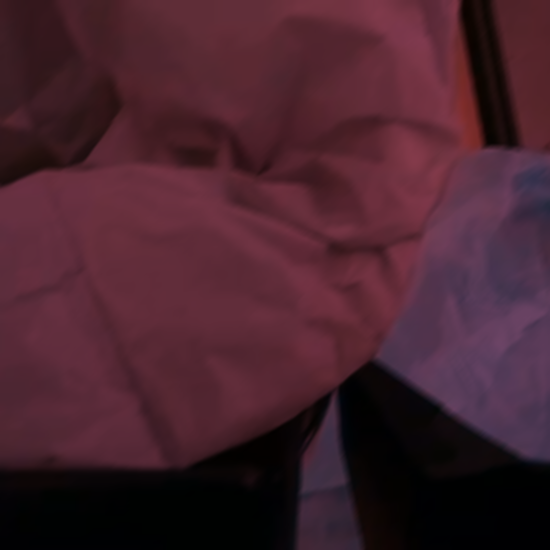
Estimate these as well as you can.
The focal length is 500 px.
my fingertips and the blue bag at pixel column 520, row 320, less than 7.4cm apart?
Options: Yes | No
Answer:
No
